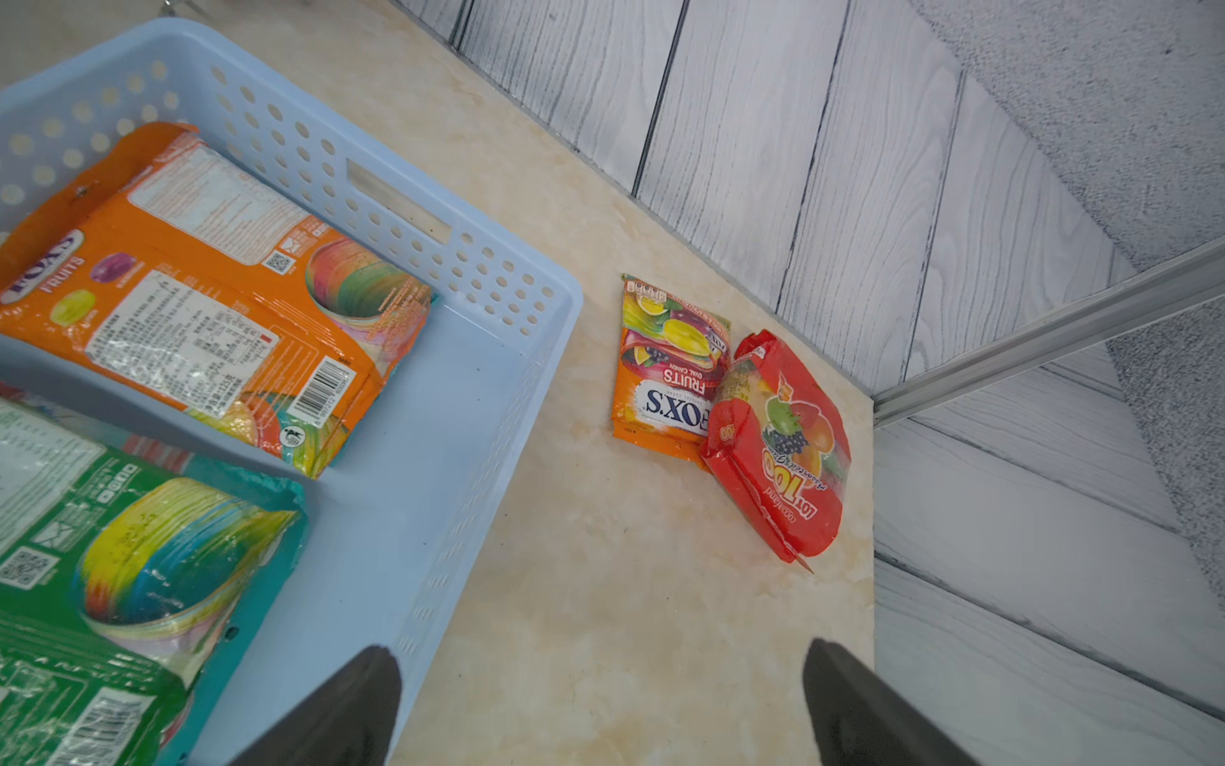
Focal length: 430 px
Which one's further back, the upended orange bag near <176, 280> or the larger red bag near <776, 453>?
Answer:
The larger red bag sits farther back.
